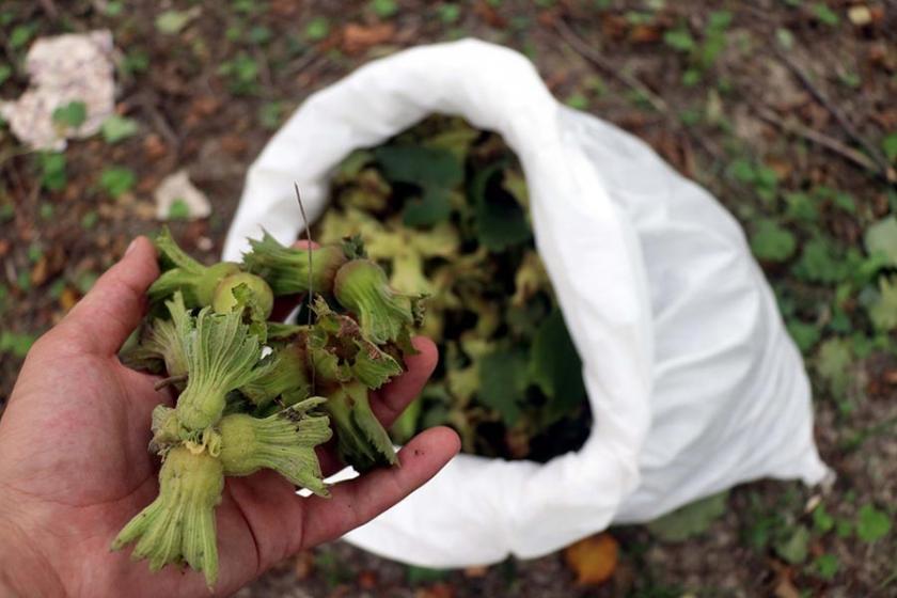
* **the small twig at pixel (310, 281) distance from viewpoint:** 0.438 metres
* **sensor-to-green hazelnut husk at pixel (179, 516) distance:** 0.381 metres
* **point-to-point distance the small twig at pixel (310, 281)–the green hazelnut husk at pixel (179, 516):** 0.098 metres
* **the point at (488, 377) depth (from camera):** 0.571 metres
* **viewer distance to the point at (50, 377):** 0.437 metres
